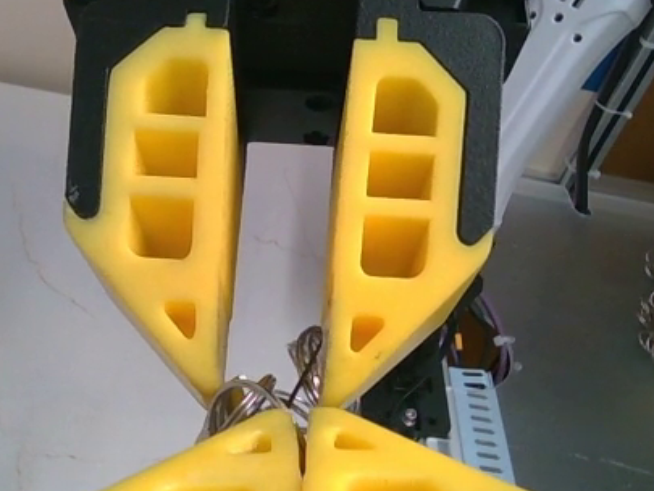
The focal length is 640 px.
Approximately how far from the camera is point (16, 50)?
2.385 feet

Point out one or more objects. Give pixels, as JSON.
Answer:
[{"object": "keyring", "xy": [297, 362]}]

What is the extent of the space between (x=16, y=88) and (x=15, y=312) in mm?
348

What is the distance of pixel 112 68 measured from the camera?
4.18 inches

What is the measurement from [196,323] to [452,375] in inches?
19.21

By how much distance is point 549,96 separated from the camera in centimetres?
41.1

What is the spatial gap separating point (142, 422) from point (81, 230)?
0.397 metres

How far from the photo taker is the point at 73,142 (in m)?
0.103

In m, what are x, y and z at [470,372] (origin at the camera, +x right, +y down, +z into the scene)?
(0.125, 0.110, 0.570)

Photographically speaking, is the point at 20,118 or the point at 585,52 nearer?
the point at 585,52

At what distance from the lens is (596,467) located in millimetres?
529

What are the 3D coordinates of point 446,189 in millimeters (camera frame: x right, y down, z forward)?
(20, -9, 106)

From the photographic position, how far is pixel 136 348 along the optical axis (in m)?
0.508

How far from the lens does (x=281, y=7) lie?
0.415 ft

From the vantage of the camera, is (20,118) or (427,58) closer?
(427,58)

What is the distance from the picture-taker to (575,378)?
59.2cm

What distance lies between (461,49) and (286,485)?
0.077 metres

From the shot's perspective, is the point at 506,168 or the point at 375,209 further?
the point at 506,168
